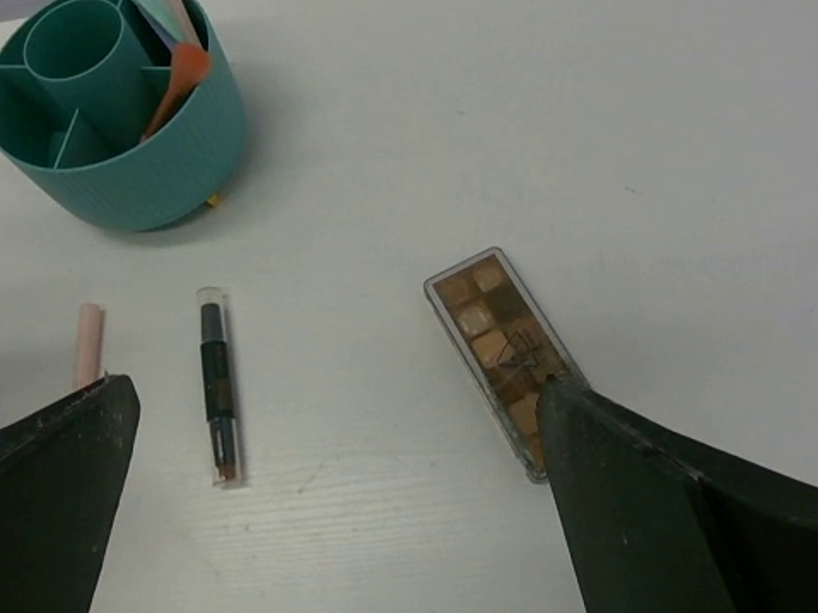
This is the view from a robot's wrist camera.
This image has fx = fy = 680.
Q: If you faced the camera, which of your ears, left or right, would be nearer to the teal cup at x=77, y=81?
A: Right
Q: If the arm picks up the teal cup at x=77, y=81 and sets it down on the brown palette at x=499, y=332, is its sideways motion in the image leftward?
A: No
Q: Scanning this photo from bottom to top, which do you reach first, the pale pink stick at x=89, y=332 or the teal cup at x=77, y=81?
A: The pale pink stick
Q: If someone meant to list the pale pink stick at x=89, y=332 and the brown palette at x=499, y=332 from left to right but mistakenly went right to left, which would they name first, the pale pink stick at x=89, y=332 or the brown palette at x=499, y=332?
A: The brown palette
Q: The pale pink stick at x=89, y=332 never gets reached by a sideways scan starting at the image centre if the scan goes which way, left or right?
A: Right
